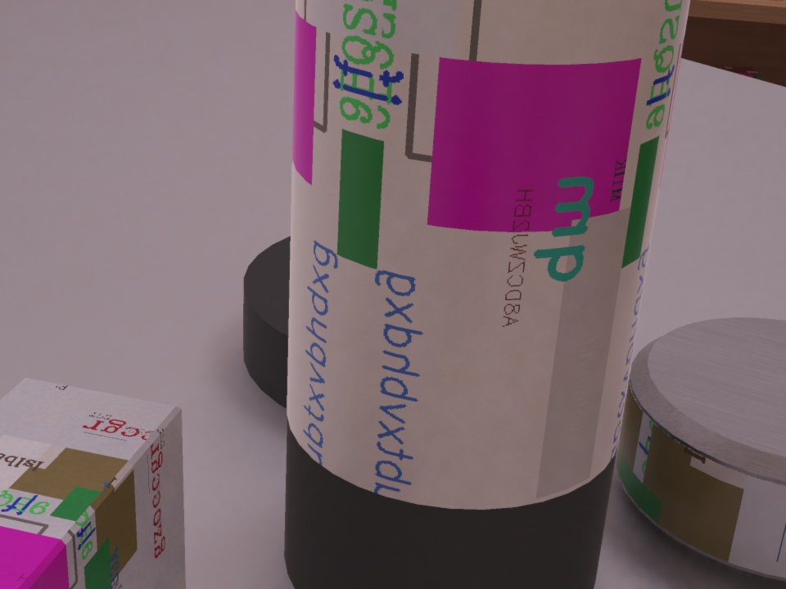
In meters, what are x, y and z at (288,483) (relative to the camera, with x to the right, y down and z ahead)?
(-0.024, 0.043, 0.269)

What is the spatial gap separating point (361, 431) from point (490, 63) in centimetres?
8.0

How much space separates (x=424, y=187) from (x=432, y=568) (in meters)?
0.083

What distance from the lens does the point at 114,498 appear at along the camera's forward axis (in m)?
0.186

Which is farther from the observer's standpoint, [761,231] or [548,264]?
[761,231]

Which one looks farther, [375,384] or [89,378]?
[89,378]

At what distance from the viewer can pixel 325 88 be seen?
21.7cm

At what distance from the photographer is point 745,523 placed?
278mm

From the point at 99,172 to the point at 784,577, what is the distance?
1.143ft

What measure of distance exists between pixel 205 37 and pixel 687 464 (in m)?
0.551

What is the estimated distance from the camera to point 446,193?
0.688 feet

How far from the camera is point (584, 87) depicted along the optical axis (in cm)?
20.4

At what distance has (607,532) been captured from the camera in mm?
300

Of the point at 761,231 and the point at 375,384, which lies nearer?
the point at 375,384

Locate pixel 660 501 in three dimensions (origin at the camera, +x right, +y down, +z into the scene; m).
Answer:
(0.067, 0.052, 0.294)

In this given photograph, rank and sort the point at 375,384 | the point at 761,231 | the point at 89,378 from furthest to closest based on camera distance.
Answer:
the point at 761,231 > the point at 89,378 > the point at 375,384

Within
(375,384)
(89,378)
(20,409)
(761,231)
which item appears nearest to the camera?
(20,409)

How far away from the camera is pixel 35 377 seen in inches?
13.96

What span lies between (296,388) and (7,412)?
0.068 meters

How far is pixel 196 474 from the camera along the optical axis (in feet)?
1.028

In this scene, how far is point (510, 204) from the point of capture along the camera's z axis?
0.210 metres

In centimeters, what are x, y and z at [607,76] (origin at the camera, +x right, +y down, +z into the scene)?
(3.7, -3.8, 20.5)

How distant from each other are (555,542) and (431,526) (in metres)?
0.029
